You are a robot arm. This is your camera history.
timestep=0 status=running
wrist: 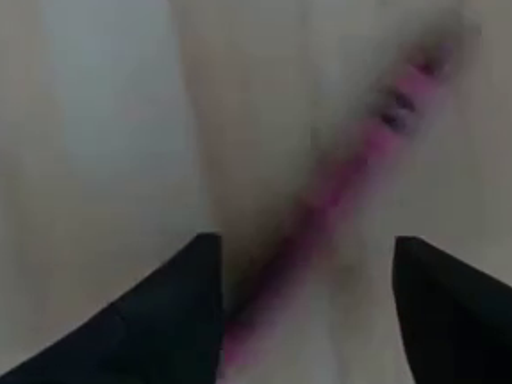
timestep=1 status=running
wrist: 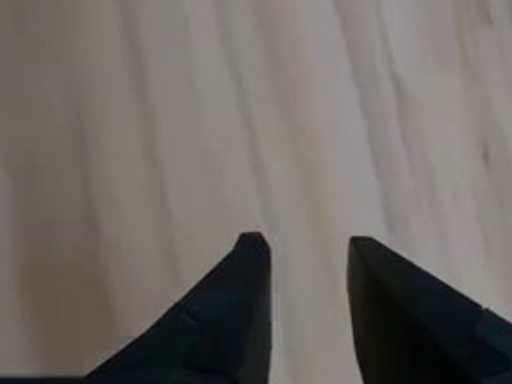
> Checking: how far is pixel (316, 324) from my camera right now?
22.6 cm
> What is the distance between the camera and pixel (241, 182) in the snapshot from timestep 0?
11.2 cm
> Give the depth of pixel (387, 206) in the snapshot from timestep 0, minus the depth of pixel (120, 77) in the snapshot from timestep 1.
-8.8 cm
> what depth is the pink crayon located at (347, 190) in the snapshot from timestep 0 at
11.2 cm
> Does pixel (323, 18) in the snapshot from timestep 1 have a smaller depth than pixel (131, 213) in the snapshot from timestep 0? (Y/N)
N
